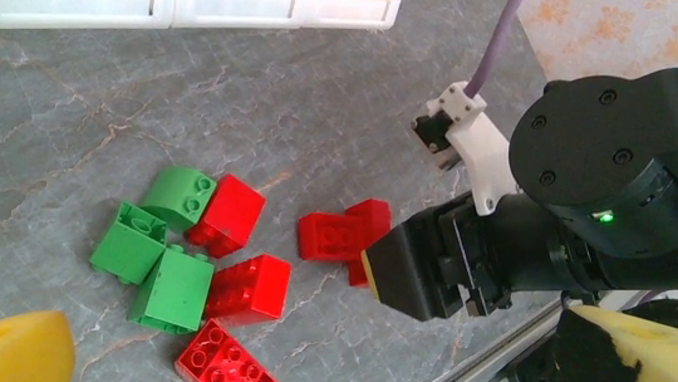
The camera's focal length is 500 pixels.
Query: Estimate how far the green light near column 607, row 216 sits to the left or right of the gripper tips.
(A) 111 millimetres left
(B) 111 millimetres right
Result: (B) 111 millimetres right
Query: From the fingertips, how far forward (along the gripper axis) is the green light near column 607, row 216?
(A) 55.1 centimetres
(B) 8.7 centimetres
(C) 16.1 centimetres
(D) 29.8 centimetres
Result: (B) 8.7 centimetres
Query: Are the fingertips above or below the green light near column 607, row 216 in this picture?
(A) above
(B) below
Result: (B) below
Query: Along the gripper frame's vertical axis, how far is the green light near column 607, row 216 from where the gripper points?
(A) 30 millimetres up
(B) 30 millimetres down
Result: (B) 30 millimetres down
